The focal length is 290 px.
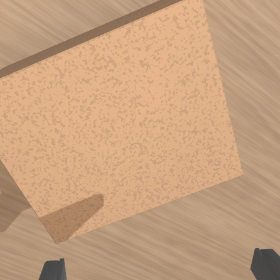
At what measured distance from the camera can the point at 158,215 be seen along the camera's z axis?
1.023ft

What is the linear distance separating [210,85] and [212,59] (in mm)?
14

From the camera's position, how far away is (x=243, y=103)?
273 mm

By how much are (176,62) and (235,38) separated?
117mm

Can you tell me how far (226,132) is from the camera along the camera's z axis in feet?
0.59

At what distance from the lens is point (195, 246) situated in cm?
33.9

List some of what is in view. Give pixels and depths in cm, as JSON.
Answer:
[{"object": "box", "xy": [112, 118], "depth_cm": 16.4}]

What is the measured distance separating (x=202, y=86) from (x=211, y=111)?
1.7 centimetres

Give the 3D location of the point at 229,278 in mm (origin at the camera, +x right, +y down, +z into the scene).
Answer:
(112, 175, 369)

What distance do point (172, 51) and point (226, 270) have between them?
309 mm

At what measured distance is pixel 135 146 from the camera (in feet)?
0.57

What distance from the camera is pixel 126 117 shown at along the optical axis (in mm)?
165

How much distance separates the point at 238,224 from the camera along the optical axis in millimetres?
334

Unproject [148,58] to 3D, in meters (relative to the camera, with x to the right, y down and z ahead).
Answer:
(0.004, -0.043, 0.153)

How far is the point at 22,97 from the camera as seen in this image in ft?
0.49
